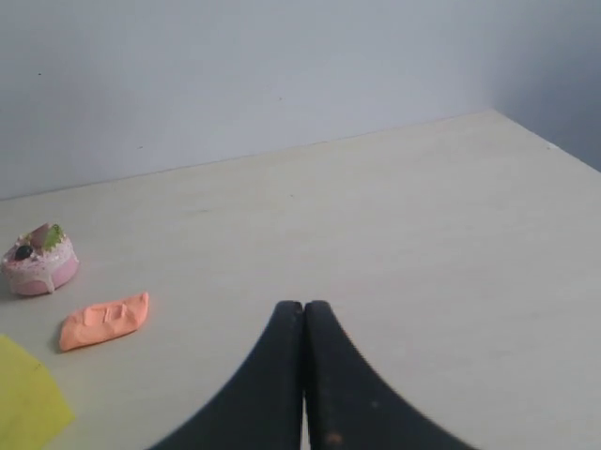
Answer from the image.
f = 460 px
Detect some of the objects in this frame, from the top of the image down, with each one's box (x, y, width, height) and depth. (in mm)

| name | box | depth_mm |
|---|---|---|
| pink toy cake | [0, 224, 79, 71] | 461 |
| orange plastic toy | [59, 292, 89, 60] | 418 |
| yellow object | [0, 335, 74, 115] | 313 |

